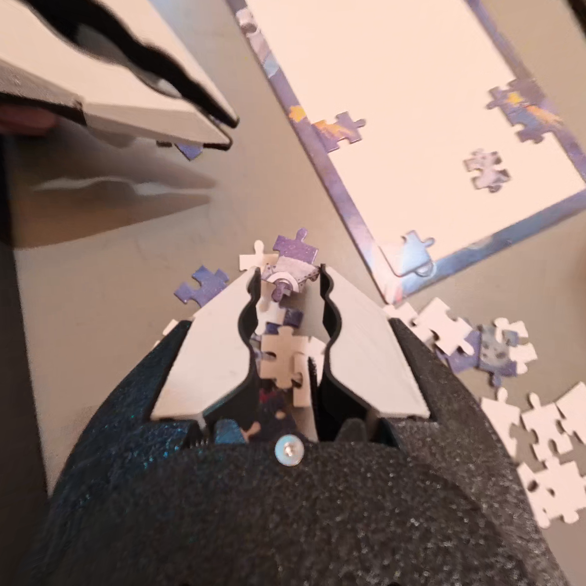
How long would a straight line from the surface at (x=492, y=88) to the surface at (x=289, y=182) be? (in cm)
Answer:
roughly 20.0 cm
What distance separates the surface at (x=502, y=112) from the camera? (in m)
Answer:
roughly 0.209 m
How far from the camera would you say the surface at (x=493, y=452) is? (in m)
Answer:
roughly 0.054 m
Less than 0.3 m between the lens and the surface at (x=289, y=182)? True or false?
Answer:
true
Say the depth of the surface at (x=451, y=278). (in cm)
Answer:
roughly 18.2 cm
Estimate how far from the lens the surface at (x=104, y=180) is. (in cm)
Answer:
roughly 17.5 cm
